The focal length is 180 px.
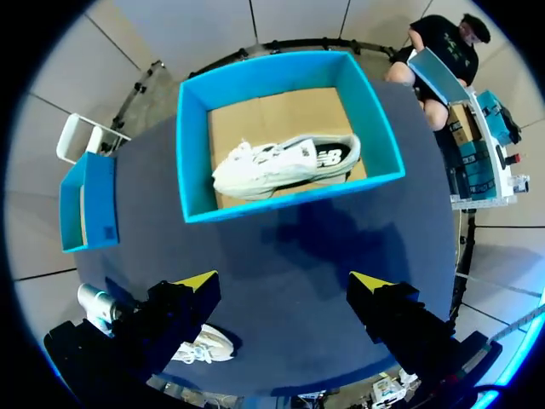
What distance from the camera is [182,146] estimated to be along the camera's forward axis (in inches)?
10.42

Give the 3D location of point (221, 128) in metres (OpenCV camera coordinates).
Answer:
(-0.155, -0.203, 0.395)

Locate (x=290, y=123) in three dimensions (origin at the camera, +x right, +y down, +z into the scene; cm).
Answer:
(1.6, -20.7, 39.5)

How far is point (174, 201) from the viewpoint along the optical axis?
39.8cm

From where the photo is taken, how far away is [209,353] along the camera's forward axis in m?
0.309

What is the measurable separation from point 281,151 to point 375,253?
1.041 ft

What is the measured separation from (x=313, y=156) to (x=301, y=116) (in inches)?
7.15

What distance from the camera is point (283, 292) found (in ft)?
1.260

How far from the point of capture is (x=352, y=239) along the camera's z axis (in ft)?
1.267

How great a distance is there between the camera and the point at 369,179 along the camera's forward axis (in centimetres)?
25.1

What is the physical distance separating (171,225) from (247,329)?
331mm

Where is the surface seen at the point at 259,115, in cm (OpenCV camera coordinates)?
(-6.1, -23.2, 39.6)

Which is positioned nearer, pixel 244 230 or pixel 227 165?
pixel 227 165

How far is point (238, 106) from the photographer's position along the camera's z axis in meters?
0.396

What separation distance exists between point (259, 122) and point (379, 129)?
273mm

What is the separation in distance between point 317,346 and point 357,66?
2.218ft

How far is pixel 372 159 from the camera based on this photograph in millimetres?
341

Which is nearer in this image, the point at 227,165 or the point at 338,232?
the point at 227,165

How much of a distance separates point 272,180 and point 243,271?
0.722 ft

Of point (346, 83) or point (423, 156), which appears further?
point (423, 156)

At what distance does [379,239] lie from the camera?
385 mm
